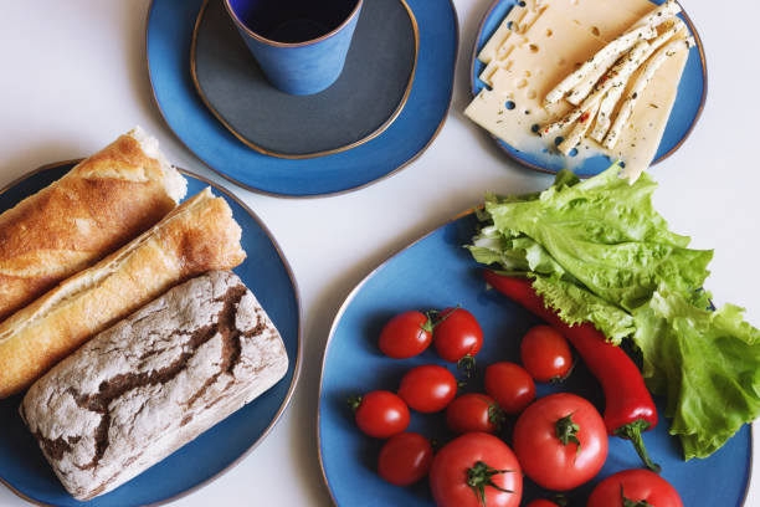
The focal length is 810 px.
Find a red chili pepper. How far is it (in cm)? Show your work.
Position in the image: (600, 363)
Endpoints: (491, 271), (657, 470)
Span in the image = √((657 − 491)² + (470 − 271)²) = 259 px
Real span ≈ 17.4 cm
Depth = focal length × real span ÷ span in the image = 810 × 17.4 ÷ 259 = 54.4 cm
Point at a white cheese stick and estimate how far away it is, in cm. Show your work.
Position in the image: (621, 88)
Endpoints: (590, 137), (677, 19)
Span in the image = √((677 − 590)² + (137 − 19)²) = 147 px
Real span ≈ 10.8 cm
Depth = focal length × real span ÷ span in the image = 810 × 10.8 ÷ 147 = 59.5 cm
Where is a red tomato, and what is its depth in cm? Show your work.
Position in the image: (561, 450)
Endpoints: (554, 394), (566, 490)
Span in the image = √((566 − 554)² + (490 − 394)²) = 97 px
Real span ≈ 6.2 cm
Depth = focal length × real span ÷ span in the image = 810 × 6.2 ÷ 97 = 51.8 cm
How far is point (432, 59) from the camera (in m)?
0.596
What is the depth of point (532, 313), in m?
0.581
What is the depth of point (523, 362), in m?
0.563
